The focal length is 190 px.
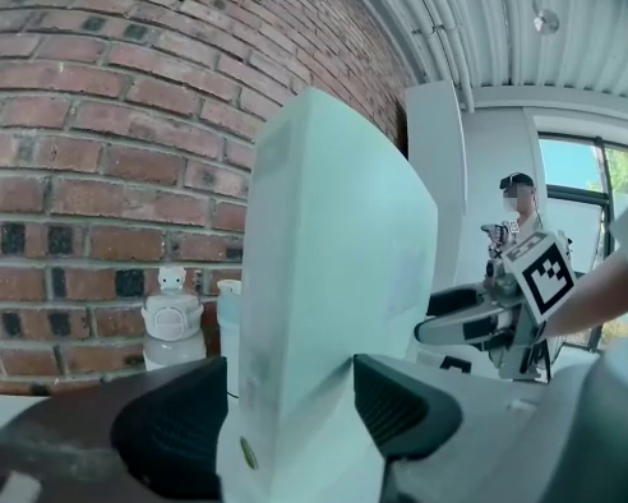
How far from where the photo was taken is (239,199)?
0.321m

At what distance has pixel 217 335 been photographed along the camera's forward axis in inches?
12.06

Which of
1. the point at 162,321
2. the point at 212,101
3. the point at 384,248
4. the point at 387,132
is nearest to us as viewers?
the point at 384,248

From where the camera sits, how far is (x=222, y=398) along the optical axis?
2.56 inches

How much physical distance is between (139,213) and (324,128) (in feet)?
0.911

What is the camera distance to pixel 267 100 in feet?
1.097

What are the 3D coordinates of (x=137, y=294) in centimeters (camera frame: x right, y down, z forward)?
(-25.3, 6.0, 20.5)

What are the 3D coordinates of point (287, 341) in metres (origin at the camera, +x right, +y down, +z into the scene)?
(-0.009, 0.033, 0.066)

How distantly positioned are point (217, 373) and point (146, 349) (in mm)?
186

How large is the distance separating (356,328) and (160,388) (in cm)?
8.8

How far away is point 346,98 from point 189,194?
1.920 ft

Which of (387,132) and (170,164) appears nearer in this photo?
(170,164)

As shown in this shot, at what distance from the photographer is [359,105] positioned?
59.9 cm

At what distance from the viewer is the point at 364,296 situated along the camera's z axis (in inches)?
3.81

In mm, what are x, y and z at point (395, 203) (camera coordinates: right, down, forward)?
(49, -29, 111)

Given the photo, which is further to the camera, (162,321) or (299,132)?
(162,321)

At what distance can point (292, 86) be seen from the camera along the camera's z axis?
14.87 inches

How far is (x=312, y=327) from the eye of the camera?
7.3 centimetres

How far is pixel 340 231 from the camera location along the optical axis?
8.0cm

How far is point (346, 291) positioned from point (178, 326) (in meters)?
0.186

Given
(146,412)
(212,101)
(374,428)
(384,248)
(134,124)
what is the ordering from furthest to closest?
(212,101) → (134,124) → (384,248) → (374,428) → (146,412)

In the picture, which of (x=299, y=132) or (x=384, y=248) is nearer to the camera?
(x=299, y=132)
